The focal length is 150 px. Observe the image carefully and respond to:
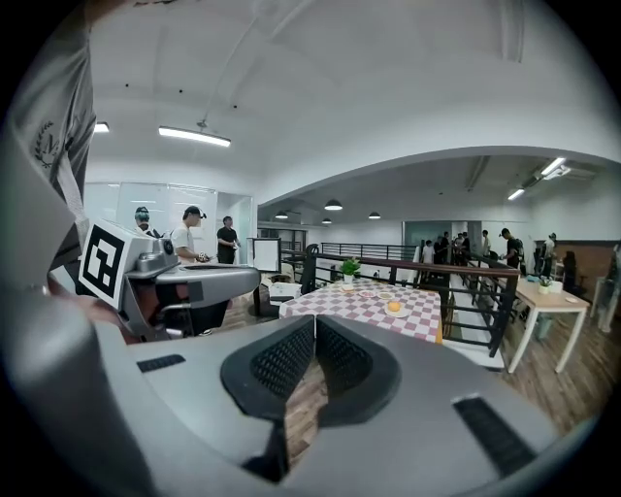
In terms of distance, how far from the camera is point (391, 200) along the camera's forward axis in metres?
6.106

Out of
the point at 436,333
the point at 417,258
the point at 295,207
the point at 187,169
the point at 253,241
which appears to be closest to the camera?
the point at 436,333

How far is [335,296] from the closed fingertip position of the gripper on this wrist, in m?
1.151

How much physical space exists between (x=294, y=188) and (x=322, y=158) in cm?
78.4

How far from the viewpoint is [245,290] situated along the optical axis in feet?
0.492

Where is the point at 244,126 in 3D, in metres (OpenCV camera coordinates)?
(-1.601, -2.634, 2.528)

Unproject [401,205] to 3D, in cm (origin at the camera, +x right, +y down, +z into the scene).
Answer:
(378.3, -179.0, 589.2)

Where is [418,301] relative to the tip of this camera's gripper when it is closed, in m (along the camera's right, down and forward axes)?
(0.818, 0.391, 0.878)

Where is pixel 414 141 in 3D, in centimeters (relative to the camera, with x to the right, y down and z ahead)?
(107.3, -113.7, 121.8)

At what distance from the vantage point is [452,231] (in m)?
5.019

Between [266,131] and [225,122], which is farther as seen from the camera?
[266,131]

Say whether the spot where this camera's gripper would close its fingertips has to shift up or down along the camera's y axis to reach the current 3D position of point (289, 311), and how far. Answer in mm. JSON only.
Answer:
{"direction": "down", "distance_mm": 405}

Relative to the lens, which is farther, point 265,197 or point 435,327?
point 265,197

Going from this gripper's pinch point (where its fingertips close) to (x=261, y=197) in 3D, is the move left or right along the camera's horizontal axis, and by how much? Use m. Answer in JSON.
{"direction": "left", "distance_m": 1.444}

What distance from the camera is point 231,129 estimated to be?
8.277ft

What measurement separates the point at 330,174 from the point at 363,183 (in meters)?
3.776

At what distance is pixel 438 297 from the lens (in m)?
1.005

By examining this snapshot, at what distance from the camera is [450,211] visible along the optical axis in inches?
181.96

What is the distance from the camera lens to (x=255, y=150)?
347.0 centimetres

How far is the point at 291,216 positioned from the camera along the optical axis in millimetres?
6749

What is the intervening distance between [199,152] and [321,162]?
295.0 centimetres

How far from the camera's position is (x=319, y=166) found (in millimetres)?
2215

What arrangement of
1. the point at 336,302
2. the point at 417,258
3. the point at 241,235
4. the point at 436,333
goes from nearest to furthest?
the point at 436,333 < the point at 336,302 < the point at 241,235 < the point at 417,258

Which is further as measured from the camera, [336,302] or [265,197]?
[265,197]

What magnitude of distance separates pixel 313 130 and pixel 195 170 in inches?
109.16

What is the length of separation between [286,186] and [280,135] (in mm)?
1492

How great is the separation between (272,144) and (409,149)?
11.115ft
